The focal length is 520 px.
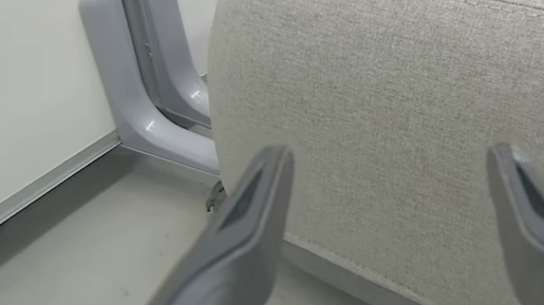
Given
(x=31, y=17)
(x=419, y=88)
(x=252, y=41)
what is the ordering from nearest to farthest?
(x=419, y=88) → (x=252, y=41) → (x=31, y=17)

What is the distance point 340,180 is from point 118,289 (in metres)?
0.318

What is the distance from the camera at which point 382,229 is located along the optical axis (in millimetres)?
347

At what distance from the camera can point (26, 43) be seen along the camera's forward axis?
54.2cm

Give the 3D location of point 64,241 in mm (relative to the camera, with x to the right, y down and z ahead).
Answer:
(-217, 95, 637)

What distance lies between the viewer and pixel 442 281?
33.6 centimetres

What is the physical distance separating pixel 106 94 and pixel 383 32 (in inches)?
16.62

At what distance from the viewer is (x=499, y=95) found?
24.7cm

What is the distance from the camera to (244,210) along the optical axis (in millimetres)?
94

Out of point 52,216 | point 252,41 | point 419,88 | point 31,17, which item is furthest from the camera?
point 52,216

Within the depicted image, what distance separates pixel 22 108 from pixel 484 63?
0.460 metres

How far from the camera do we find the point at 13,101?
1.804ft

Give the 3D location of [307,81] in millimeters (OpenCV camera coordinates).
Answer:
(23, -45, 330)

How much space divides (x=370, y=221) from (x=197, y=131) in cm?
38.6

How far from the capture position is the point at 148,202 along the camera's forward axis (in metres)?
0.672

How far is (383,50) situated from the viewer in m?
0.286

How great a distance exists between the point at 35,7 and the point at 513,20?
1.484 ft

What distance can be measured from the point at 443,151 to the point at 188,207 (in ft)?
1.396

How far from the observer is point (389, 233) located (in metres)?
0.345

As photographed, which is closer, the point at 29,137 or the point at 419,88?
the point at 419,88

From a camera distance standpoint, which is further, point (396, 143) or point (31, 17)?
point (31, 17)

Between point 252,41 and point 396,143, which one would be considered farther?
point 252,41

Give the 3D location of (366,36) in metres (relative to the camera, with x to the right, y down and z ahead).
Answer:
(0.054, -0.067, 0.293)
